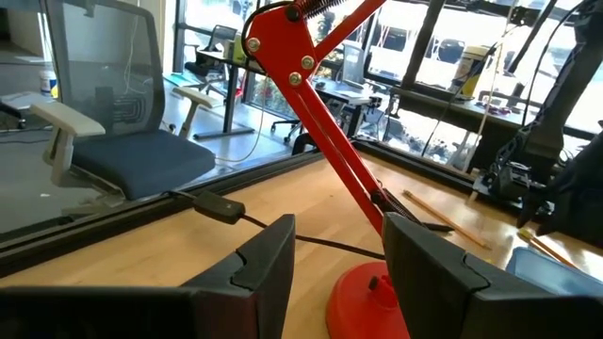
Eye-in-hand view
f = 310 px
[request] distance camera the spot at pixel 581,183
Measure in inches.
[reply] Around 17.5 in.
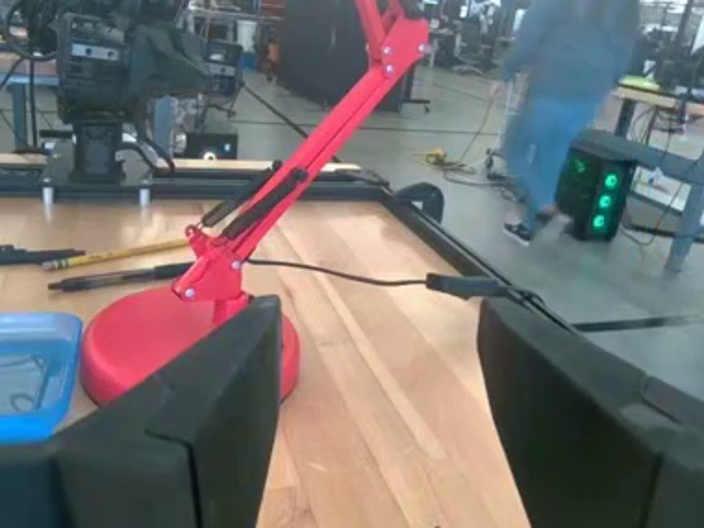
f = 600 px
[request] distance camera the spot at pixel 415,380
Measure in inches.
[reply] Around 17.2 in.
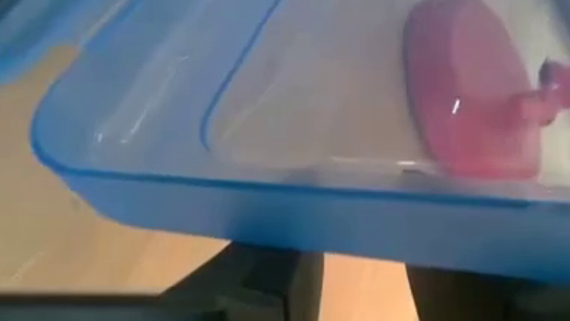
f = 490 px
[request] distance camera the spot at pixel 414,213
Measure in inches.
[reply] Around 2.4 in.
